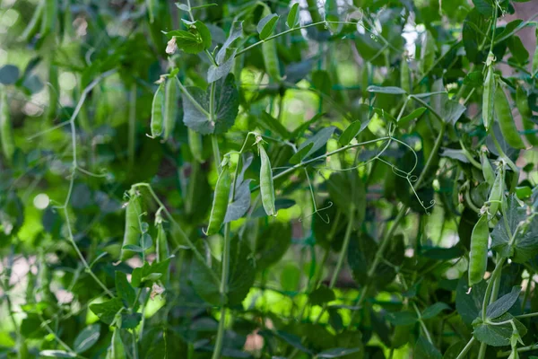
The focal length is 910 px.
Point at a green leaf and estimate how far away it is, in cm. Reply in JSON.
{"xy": [221, 107], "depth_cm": 92.5}
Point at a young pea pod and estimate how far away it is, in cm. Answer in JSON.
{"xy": [489, 93], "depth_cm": 82.6}
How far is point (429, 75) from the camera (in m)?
1.019
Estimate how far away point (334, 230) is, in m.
1.103
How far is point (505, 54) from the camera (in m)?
0.996
